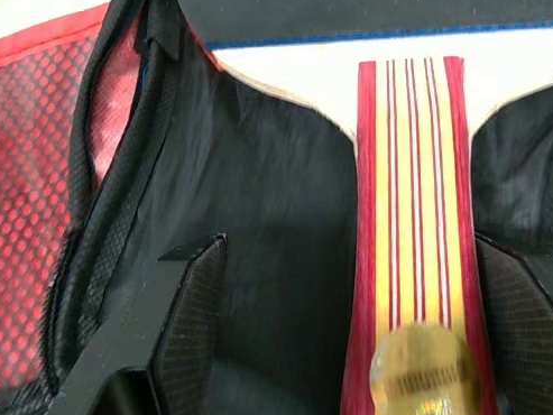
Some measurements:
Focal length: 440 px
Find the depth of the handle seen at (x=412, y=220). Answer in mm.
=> 95 mm, roughly.
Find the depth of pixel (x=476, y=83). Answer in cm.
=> Roughly 11.0 cm from the viewpoint.
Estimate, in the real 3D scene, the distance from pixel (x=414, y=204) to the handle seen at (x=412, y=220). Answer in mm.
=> Roughly 4 mm.
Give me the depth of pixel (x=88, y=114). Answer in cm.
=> Somewhere near 13.9 cm.
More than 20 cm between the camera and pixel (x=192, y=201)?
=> no
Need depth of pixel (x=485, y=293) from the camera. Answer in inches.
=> It's roughly 3.6 in from the lens.
